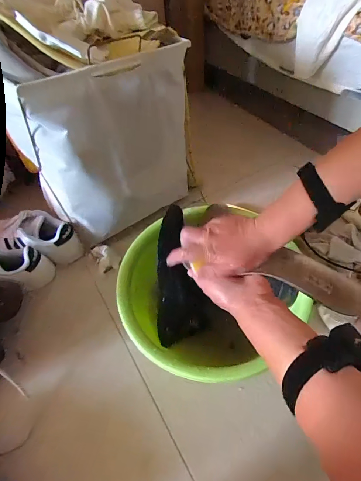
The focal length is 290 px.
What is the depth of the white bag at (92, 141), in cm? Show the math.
Opposite edges: (16, 92), (189, 45)
Real size ~ 41.1 cm
Size in the image = sqrt((189 - 16)**2 + (92 - 45)**2) = 179 px
Depth = focal length * real size / size in the image = 290 * 41.1 / 179 = 66.6 cm
